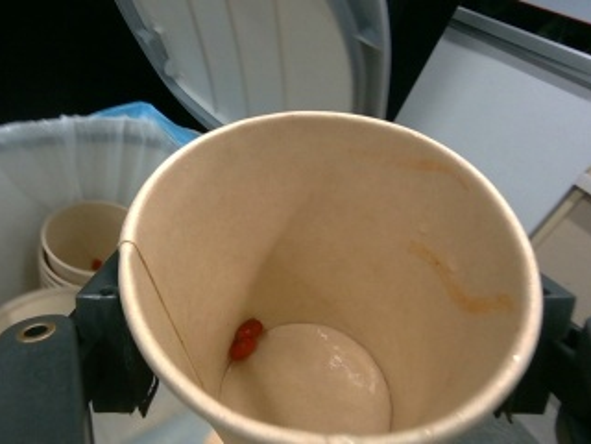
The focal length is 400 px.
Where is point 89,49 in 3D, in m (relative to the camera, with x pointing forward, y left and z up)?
(0.689, 0.368, 0.309)

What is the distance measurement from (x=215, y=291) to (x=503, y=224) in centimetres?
7.9

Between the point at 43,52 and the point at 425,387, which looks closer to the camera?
the point at 425,387

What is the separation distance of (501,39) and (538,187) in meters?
0.482

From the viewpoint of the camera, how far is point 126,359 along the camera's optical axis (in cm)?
7.2

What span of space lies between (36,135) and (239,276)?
196 millimetres

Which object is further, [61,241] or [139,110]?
[139,110]

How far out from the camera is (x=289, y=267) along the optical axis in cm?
14.7

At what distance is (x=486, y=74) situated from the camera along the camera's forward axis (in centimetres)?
135.5

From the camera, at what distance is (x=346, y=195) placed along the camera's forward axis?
0.116 metres

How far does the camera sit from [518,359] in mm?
62

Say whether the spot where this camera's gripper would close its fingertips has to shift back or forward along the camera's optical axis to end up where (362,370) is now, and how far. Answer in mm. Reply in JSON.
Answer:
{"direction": "forward", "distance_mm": 33}

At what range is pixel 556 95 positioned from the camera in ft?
4.006

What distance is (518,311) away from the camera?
7.1cm

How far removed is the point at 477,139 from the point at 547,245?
40.6 centimetres

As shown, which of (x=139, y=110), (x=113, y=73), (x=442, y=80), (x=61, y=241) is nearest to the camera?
(x=61, y=241)

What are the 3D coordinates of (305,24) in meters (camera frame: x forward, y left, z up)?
(0.164, -0.004, 0.081)

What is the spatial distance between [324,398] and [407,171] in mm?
82

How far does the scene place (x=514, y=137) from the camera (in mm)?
1321

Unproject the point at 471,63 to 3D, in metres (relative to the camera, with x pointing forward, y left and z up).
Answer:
(1.387, -0.591, 0.532)

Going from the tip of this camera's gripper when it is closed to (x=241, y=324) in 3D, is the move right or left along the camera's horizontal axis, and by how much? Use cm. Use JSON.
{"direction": "left", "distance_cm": 2.2}

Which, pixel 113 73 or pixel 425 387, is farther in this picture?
pixel 113 73

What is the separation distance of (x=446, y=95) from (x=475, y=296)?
154.7cm

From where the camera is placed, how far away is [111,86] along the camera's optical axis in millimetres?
758

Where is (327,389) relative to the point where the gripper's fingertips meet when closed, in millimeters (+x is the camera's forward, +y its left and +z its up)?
(26, -10, -51)

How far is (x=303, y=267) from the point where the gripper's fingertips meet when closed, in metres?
0.036

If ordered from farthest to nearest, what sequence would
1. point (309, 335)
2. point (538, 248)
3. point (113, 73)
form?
point (538, 248), point (113, 73), point (309, 335)
